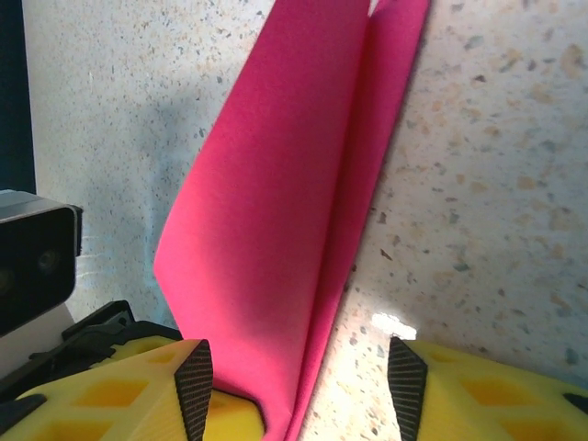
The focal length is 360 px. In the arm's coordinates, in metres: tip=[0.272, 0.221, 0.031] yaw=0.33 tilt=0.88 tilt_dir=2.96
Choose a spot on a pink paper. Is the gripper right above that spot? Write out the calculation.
Pink paper: pixel (260, 238)
Where the gripper would land: (358, 333)
Gap right in the image ≈ -0.013 m
Gap up in the image ≈ 0.030 m
Image right, in the arm's axes = (cos(yaw), sin(yaw)) = (cos(0.33), sin(0.33)) = (0.946, 0.324)
Image up, in the arm's axes = (-sin(yaw), cos(yaw)) = (-0.324, 0.946)
Move = gap right * image right + gap up * image up = -0.013 * (0.946, 0.324) + 0.030 * (-0.324, 0.946) = (-0.022, 0.024) m
New position = tip + move = (0.272, 0.221) + (-0.022, 0.024) = (0.250, 0.245) m
Distance to move = sqrt((-0.022)^2 + 0.024^2) = 0.033 m
Lined up (within 0.02 m)? 0.033 >= 0.02, so no
